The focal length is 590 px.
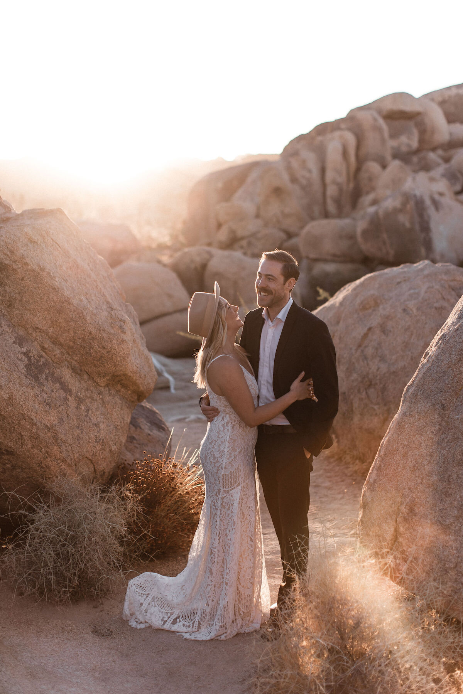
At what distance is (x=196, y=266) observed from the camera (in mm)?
17438

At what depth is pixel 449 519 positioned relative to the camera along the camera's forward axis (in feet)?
10.00

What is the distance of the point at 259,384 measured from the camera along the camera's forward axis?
3.65 metres

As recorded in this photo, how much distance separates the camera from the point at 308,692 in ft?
8.86

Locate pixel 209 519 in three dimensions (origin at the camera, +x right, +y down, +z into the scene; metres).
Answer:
(-0.14, 1.08, 3.68)

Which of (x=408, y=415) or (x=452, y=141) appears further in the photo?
(x=452, y=141)

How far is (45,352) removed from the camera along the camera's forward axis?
14.2ft

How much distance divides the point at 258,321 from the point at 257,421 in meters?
0.72

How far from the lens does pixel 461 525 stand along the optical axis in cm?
299

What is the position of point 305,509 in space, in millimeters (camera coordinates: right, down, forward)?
(449, 995, 3588)

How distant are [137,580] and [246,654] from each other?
0.89 m

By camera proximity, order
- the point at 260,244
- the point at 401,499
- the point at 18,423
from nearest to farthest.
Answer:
1. the point at 401,499
2. the point at 18,423
3. the point at 260,244

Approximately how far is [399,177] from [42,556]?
20.8 meters

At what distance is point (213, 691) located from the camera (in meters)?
3.08

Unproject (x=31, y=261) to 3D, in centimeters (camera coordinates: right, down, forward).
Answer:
(-142, -61, 418)

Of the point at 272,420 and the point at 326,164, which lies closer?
the point at 272,420

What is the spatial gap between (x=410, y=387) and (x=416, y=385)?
0.09m

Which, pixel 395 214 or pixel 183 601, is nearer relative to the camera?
pixel 183 601

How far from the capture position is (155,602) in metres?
3.77

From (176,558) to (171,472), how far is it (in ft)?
2.24

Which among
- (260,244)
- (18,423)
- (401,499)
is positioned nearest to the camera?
(401,499)

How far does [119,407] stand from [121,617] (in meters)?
1.60

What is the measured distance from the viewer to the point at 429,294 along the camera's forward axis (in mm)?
6488
